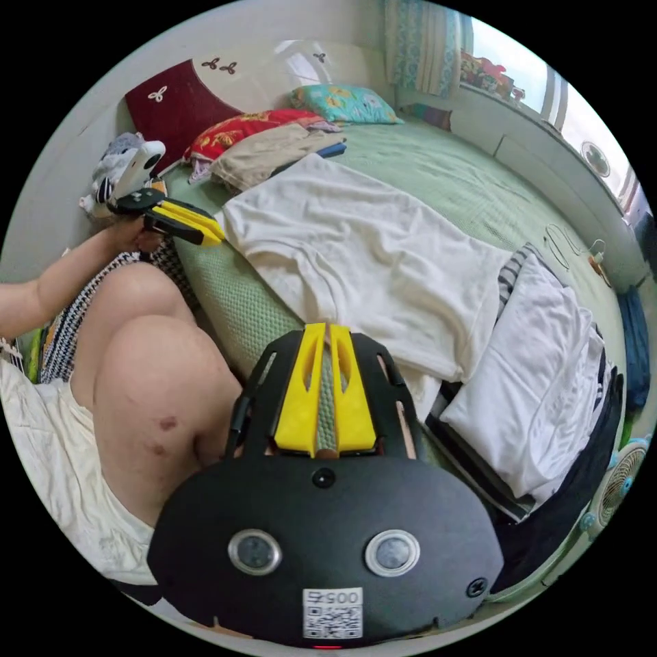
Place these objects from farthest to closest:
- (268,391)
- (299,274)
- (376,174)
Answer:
(376,174) > (299,274) > (268,391)

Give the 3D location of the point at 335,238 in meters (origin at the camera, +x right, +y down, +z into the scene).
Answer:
(0.007, -0.139, 0.265)

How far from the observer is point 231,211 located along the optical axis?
11.90 inches

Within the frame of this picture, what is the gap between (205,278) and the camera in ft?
0.94

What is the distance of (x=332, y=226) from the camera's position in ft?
0.90

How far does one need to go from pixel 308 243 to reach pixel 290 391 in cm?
24.7

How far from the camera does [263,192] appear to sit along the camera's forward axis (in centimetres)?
30.8

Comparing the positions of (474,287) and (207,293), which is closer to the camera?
(474,287)

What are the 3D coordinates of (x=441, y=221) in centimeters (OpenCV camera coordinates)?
(20.3, -20.1, 28.0)

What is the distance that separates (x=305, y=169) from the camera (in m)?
0.32

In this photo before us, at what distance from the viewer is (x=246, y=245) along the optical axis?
0.27 m

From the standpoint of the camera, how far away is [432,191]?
1.033ft

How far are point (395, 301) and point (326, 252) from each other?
117mm

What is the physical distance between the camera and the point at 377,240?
265mm

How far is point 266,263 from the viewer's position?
10.26 inches

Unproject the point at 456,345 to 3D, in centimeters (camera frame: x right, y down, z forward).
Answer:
(12.8, 1.4, 16.9)

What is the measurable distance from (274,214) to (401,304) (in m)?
0.26

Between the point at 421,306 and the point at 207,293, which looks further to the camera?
the point at 207,293

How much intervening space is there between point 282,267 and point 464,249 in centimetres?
29.5

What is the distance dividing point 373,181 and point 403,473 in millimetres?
457

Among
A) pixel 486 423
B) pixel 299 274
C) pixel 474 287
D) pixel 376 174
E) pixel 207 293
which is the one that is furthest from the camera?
pixel 376 174

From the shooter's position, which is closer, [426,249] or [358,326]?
[358,326]

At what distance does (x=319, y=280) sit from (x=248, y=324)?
10.9 centimetres
